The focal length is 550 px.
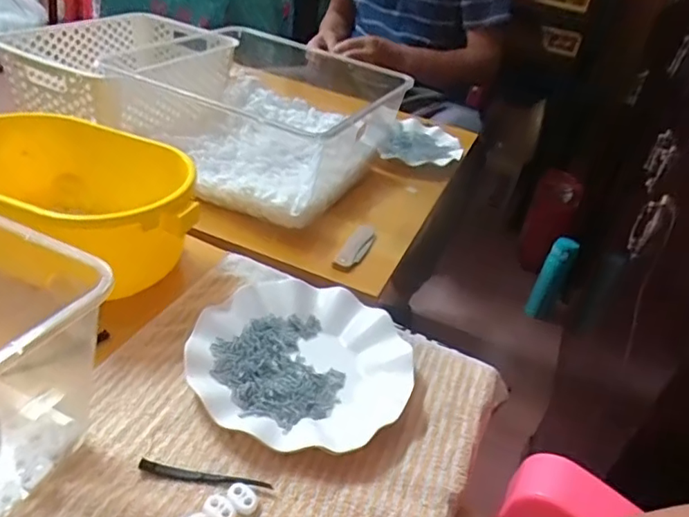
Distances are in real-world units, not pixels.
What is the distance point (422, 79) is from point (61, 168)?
3.327 feet

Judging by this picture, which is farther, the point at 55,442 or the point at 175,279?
the point at 175,279

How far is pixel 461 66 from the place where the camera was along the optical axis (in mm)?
1320

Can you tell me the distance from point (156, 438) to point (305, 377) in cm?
12.2

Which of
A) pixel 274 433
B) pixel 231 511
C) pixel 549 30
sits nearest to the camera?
pixel 231 511

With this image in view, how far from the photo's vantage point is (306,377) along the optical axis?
0.452 m

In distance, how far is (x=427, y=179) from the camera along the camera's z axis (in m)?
0.830

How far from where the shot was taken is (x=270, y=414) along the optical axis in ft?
1.341

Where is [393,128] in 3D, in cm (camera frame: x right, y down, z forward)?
(8.9, -23.9, 100.7)

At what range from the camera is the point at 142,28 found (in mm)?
913

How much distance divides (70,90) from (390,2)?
0.866 m

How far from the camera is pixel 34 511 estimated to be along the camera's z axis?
0.338 metres

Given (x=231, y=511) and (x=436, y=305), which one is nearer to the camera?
(x=231, y=511)

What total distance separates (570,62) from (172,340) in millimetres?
1619

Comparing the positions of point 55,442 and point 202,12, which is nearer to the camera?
point 55,442

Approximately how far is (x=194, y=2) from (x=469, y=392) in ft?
4.328

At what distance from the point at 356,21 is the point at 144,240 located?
1.074 meters

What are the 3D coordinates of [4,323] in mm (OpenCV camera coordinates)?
(-284, 55, 460)

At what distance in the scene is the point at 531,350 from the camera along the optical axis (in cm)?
142.9

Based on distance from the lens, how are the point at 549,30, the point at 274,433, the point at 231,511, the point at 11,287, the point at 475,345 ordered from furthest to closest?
the point at 549,30 > the point at 475,345 > the point at 11,287 > the point at 274,433 > the point at 231,511

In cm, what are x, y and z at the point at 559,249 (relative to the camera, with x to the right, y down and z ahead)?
(54.1, -2.4, 138.5)

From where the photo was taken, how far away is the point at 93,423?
0.395 m

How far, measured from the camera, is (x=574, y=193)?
1746 millimetres
